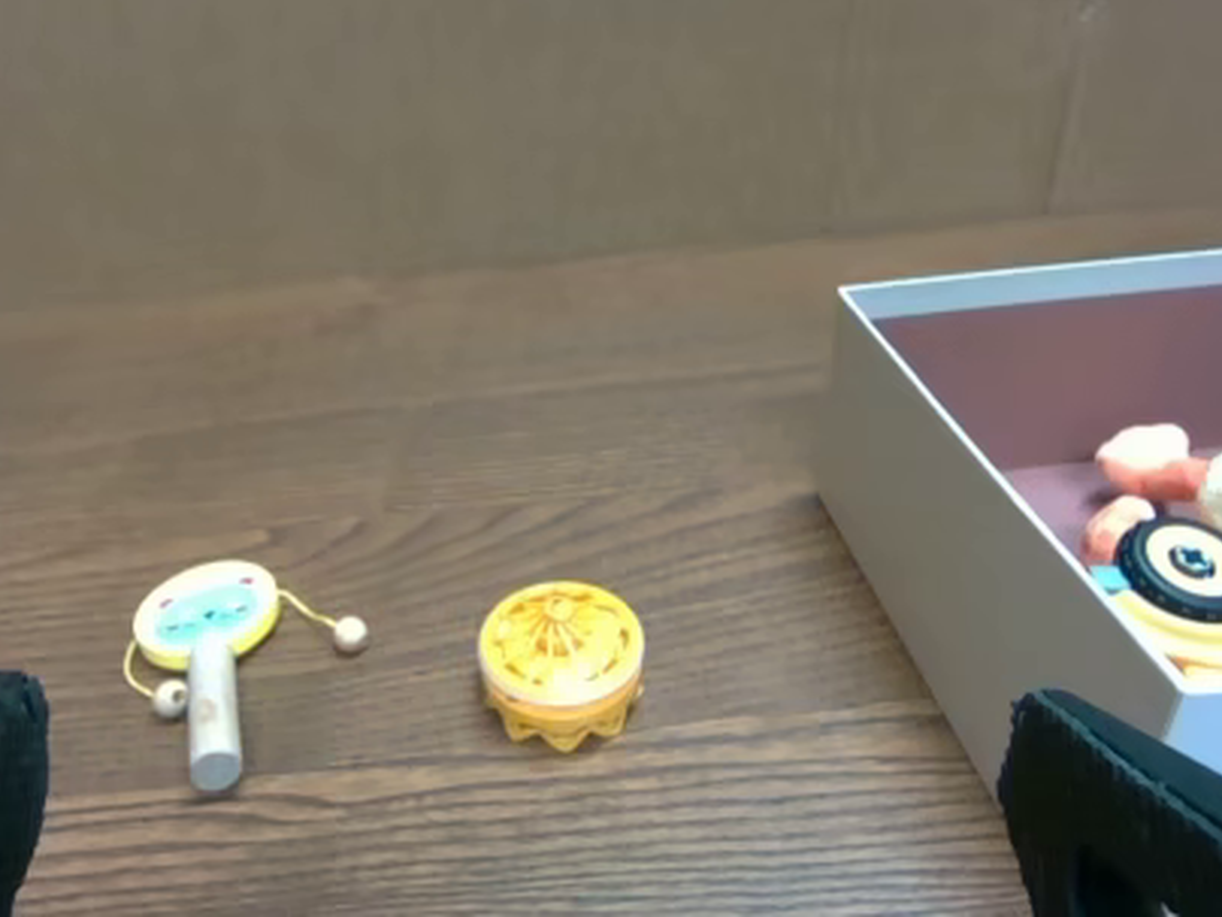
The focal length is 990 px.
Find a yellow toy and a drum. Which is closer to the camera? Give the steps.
Yellow toy: at (561, 661), depth ~ 29.9 cm
Drum: at (204, 627), depth ~ 33.7 cm
Comparison: 29.9 < 33.7
Closer to the camera: yellow toy
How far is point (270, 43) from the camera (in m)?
0.546
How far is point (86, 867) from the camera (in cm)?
27.2
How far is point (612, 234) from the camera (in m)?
0.618
